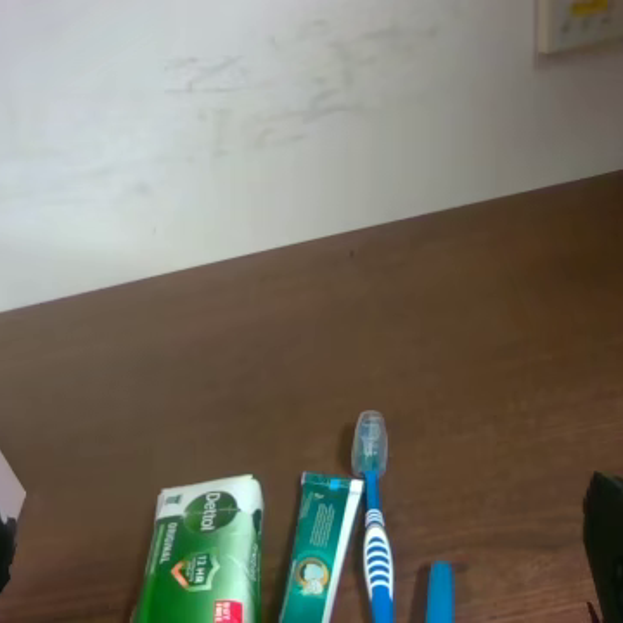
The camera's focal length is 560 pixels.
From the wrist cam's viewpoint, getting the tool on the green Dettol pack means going down.
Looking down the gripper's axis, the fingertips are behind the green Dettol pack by 0.10 meters.
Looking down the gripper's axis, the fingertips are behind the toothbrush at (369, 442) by 0.18 meters.
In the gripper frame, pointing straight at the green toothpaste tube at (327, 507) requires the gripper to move down.
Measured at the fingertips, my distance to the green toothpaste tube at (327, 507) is 0.21 meters.
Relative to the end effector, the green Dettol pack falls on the left.
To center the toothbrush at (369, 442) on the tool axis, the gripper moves 0.05 meters right and 0.12 meters down.
